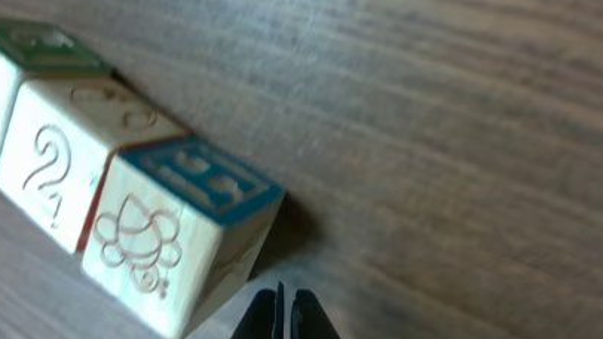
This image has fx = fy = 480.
i need the depth for the surface at 548,165
around 0.093 m

State how much farther from the camera the surface at 256,281 is than the surface at 525,302.
around 0.026 m

What's the distance from my viewpoint to the surface at 597,275?
around 0.094 m

What is the depth value of the surface at 490,60?
around 0.093 m

Camera distance of the surface at 226,173?
around 0.112 m

What's the range from the camera to the surface at 306,72?
around 0.109 m

Estimate how far the surface at 525,302 lies from the surface at 306,72 in the physical scene.
around 0.066 m

